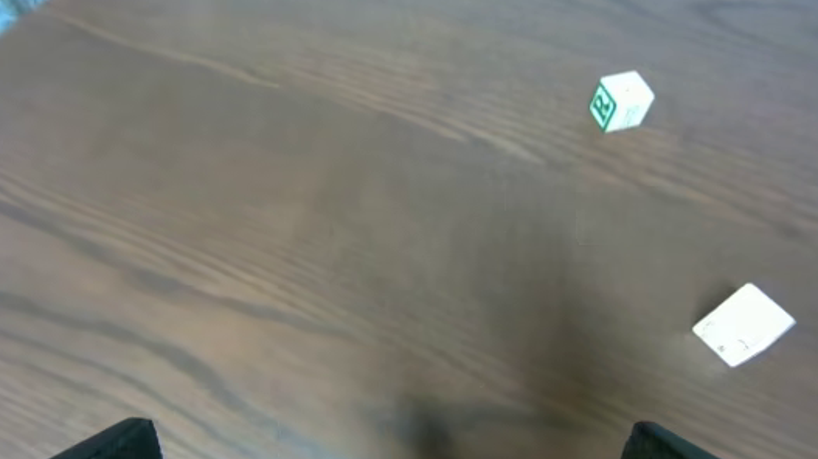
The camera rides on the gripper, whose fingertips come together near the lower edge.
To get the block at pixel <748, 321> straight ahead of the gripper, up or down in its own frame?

down

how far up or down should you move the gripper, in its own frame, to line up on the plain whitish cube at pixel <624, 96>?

up by 2.4cm

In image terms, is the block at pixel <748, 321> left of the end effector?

no

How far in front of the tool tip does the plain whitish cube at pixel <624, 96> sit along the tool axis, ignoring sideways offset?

roughly 32.0cm

